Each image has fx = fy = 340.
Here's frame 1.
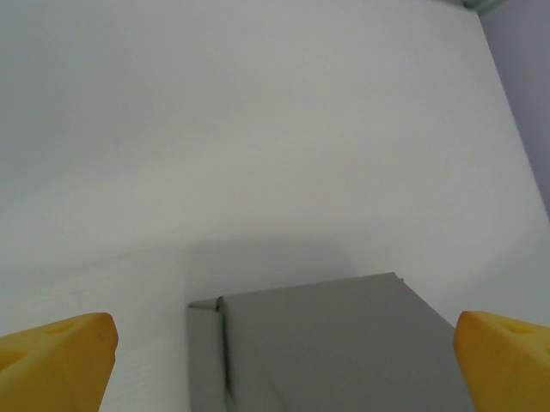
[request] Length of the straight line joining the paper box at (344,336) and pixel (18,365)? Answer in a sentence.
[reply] Measured point to point, the paper box at (344,336) and pixel (18,365) are 0.143 m apart.
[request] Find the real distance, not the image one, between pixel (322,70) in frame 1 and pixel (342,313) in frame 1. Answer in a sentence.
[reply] As the crow flies, pixel (322,70) in frame 1 to pixel (342,313) in frame 1 is 0.231 m.
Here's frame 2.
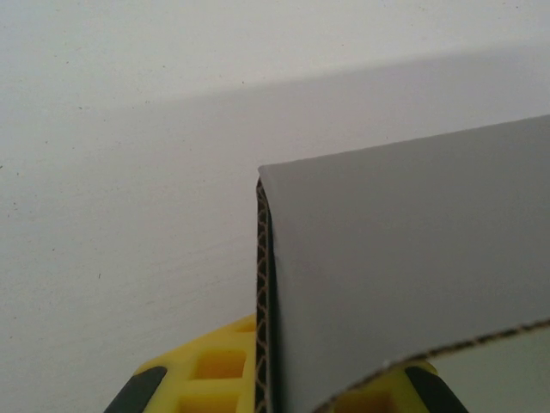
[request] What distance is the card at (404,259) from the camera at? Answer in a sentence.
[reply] The card at (404,259) has a depth from the camera of 0.088 m.
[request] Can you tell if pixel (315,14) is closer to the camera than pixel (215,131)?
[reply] no
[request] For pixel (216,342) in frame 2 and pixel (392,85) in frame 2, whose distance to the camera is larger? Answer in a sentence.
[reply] Between pixel (392,85) in frame 2 and pixel (216,342) in frame 2, the one that lies farther from the camera is pixel (392,85) in frame 2.
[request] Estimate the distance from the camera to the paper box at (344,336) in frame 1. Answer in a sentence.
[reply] The camera is separated from the paper box at (344,336) in frame 1 by 0.173 m.
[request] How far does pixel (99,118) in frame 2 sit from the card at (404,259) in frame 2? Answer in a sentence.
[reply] The distance separating the card at (404,259) in frame 2 and pixel (99,118) in frame 2 is roughly 0.137 m.
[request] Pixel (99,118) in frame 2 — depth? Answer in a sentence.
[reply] Pixel (99,118) in frame 2 has a depth from the camera of 0.148 m.
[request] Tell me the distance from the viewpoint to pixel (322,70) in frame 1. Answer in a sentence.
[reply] Measured from the camera, pixel (322,70) in frame 1 is 0.320 m away.
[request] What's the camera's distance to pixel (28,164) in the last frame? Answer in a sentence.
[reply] Pixel (28,164) in the last frame sits 0.138 m from the camera.
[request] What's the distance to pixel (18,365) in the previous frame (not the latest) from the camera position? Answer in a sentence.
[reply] The scene depth at pixel (18,365) in the previous frame (not the latest) is 0.065 m.
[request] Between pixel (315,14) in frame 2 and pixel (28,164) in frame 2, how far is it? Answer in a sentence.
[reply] The distance from pixel (28,164) in frame 2 to pixel (315,14) in frame 2 is 0.160 m.
